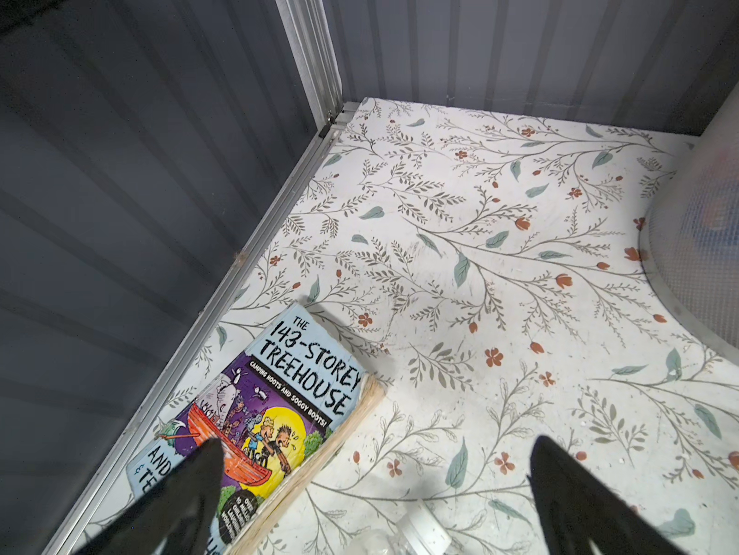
**So which is further, pixel column 505, row 352 or pixel column 601, row 41?**
Pixel column 601, row 41.

**Where along the depth axis is the book located at column 276, row 399, counting from the camera?**
27.3 cm.

**depth of pixel column 644, row 398**
24.8 cm.

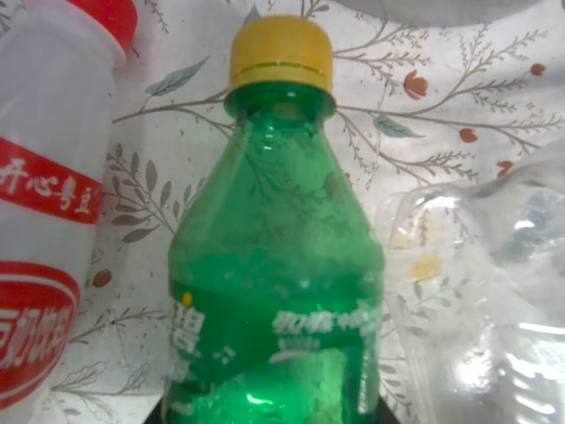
**So which is further, pixel column 508, row 82 or pixel column 139, row 197?**
Pixel column 508, row 82.

**Where along the depth axis is pixel column 88, row 32, counting from the camera?**
9.0 cm.

**depth of pixel column 508, row 82**
13.5 cm.

